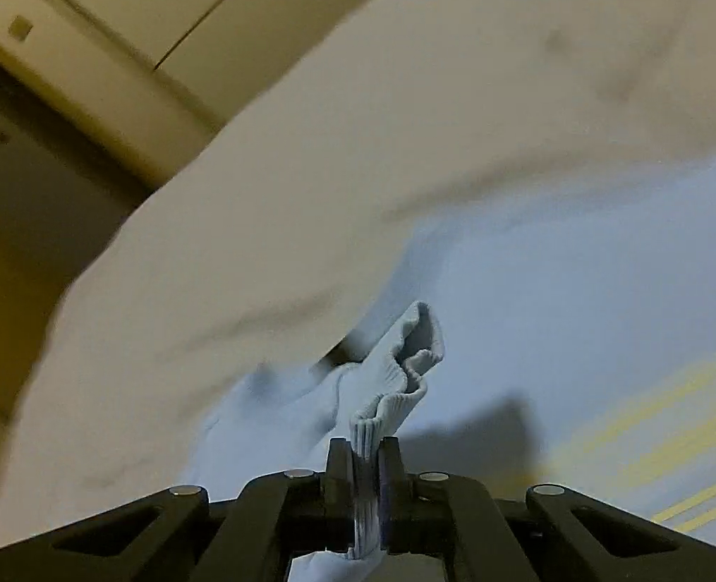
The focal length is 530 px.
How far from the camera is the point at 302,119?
0.471 m

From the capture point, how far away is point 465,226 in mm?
262

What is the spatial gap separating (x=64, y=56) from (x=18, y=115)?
1.100 metres

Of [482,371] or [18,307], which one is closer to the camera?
[482,371]

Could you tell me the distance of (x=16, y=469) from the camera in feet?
1.855

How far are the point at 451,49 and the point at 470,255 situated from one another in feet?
0.666

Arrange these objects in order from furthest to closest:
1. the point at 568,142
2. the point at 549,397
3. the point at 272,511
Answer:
1. the point at 568,142
2. the point at 549,397
3. the point at 272,511

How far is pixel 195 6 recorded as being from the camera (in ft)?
5.376

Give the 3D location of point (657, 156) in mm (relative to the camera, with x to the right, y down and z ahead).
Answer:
(135, -64, 205)

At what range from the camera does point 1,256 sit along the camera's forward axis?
2095 mm

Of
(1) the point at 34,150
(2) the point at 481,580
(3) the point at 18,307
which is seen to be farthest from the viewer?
(1) the point at 34,150

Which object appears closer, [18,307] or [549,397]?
[549,397]

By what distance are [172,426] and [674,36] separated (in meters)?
0.404

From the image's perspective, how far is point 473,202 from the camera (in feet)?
0.876

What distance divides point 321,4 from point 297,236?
1707mm

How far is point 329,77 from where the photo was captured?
0.488 metres

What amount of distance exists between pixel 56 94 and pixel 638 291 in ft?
7.067

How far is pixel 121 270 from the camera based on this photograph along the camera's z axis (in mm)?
612

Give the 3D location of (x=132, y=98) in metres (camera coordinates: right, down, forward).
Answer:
(-0.878, -0.769, 1.815)

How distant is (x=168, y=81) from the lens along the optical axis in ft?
5.955

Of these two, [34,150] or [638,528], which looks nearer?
[638,528]

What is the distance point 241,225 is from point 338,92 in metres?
0.150

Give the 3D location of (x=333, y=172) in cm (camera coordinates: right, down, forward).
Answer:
(-1.8, -8.8, 38.1)
